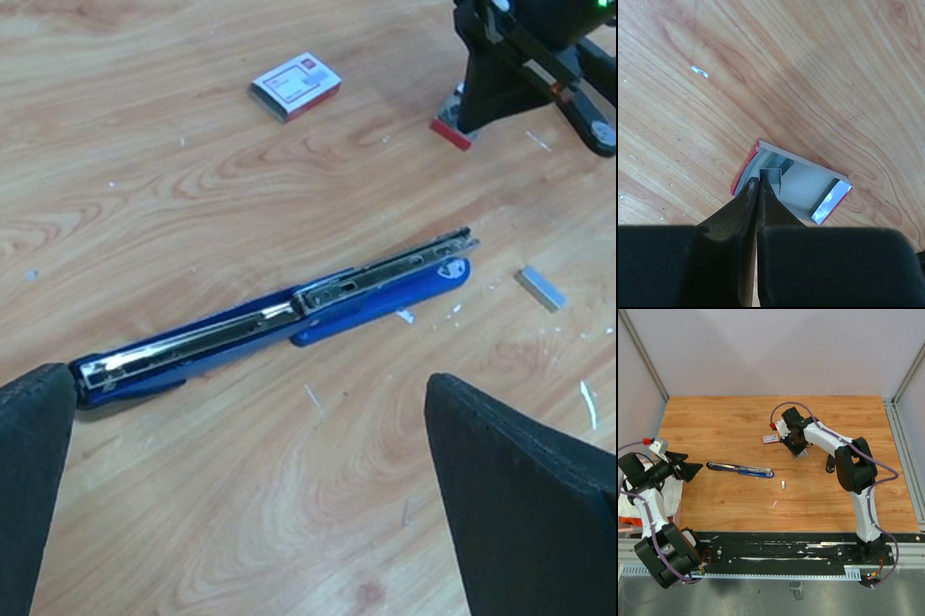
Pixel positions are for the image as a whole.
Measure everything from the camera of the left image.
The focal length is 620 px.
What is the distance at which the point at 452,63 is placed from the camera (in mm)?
582

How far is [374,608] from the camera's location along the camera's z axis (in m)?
0.315

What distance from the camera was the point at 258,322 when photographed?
34.9cm

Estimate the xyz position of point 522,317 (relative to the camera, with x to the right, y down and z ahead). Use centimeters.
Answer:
(14.9, 0.7, 45.2)

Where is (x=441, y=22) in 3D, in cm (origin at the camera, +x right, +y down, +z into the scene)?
(12.8, -27.5, 61.1)

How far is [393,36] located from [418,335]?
0.309 meters

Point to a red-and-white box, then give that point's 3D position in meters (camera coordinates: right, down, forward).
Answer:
[296, 86], at (-0.009, -0.169, 0.474)

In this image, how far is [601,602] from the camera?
0.273 feet

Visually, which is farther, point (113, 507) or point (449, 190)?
point (449, 190)

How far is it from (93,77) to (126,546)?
0.315 m

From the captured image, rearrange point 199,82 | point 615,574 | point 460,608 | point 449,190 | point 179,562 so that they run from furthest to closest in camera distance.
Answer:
point 449,190, point 199,82, point 460,608, point 179,562, point 615,574

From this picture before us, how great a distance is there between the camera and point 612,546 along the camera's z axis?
0.265ft

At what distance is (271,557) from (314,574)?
0.024m

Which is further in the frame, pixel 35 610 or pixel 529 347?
pixel 529 347

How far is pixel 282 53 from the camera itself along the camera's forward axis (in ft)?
1.663

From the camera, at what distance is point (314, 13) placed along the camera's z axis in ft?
1.804

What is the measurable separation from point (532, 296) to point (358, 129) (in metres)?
0.181

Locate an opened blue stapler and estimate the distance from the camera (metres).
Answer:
(277, 324), 0.354 metres

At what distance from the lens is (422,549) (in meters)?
0.340
